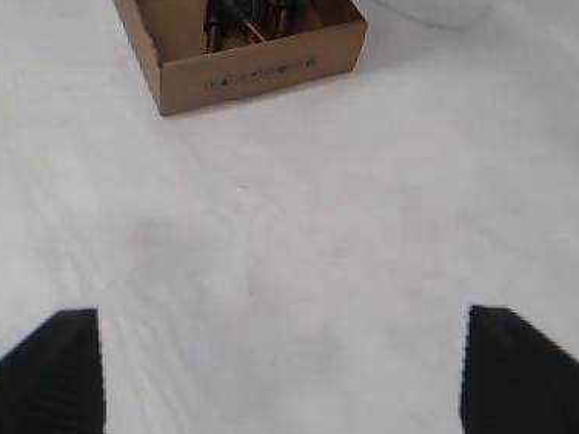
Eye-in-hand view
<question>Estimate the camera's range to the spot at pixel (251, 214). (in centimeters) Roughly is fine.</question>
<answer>~49 centimeters</answer>
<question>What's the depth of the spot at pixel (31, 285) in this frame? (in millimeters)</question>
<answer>~442 millimeters</answer>
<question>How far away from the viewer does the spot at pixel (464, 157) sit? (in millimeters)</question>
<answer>~534 millimeters</answer>
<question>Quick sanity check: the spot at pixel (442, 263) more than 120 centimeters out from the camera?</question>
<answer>no</answer>
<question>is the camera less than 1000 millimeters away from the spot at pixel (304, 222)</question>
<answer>yes</answer>
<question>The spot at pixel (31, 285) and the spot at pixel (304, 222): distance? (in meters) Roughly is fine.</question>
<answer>~0.17 meters</answer>
